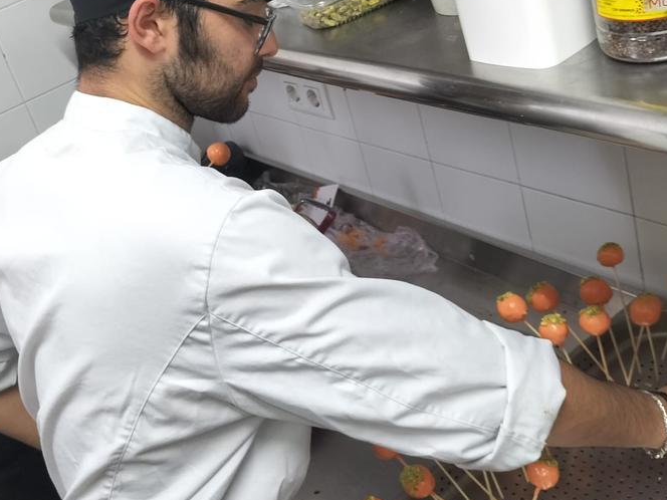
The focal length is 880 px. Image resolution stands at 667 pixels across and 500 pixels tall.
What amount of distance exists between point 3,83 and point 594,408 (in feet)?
5.53

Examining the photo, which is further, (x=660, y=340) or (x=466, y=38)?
(x=660, y=340)

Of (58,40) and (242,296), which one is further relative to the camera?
(58,40)

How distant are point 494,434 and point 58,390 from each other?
0.44 m

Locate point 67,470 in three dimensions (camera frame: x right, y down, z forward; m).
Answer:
(-0.31, 0.25, 1.02)

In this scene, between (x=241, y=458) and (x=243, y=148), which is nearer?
(x=241, y=458)

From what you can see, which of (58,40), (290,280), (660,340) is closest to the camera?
(290,280)

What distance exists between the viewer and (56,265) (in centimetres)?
85

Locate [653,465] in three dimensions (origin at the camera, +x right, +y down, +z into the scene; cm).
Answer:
(39, 26, 114)

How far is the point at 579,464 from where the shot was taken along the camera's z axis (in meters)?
1.18

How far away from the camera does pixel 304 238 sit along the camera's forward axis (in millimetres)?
828

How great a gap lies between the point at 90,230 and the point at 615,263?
77 cm

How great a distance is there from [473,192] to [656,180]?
1.37 ft

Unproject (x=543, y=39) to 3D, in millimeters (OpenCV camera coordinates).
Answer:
(221, -223, 940)

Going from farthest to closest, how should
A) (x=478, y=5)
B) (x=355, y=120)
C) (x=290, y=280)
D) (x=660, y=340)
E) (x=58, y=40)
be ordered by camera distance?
(x=58, y=40) → (x=355, y=120) → (x=660, y=340) → (x=478, y=5) → (x=290, y=280)

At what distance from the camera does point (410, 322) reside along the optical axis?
829 mm

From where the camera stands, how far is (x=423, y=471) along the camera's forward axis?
117cm

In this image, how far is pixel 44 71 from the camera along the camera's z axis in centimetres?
217

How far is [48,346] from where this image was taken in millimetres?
895

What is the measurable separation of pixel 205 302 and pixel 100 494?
1.01 ft

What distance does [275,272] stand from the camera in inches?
31.2

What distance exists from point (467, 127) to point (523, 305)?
428 millimetres

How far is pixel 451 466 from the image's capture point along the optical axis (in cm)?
124
